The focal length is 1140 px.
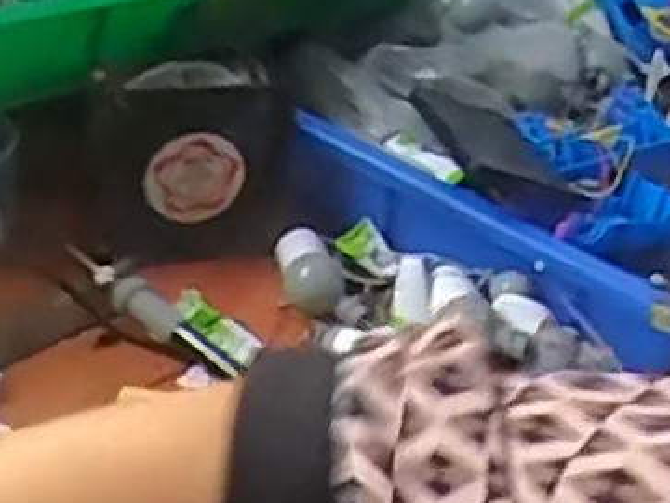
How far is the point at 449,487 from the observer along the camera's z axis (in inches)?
10.64

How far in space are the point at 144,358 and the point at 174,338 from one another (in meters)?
0.02

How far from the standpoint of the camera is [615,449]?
261 millimetres

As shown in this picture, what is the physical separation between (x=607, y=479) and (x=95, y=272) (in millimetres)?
445

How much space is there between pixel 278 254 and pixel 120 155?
120 mm

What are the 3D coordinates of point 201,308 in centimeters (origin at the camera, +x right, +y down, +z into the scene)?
(-7.6, 3.2, 65.0)

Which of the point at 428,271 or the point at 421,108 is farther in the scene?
the point at 421,108

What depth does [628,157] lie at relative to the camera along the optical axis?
28.52 inches

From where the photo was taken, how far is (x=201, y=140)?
65.5 centimetres

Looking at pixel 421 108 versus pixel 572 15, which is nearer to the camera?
pixel 421 108

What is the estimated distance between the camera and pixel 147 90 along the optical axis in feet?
2.04

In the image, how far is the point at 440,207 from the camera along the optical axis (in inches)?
27.01

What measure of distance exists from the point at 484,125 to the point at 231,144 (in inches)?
7.79

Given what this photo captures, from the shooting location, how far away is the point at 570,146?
0.73 metres

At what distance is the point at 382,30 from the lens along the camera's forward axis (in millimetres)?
824

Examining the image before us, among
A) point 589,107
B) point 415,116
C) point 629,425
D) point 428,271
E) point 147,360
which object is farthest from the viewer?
point 589,107

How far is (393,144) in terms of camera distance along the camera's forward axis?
75.7 centimetres

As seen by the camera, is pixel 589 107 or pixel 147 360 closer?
pixel 147 360

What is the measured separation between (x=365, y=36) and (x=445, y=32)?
3.17 inches

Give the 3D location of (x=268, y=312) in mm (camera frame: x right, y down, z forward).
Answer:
(-40, 36, 685)

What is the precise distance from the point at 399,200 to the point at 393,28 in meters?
0.18

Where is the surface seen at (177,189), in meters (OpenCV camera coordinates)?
(-0.093, -0.037, 0.675)

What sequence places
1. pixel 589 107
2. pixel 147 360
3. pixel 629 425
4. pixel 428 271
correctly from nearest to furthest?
pixel 629 425, pixel 147 360, pixel 428 271, pixel 589 107
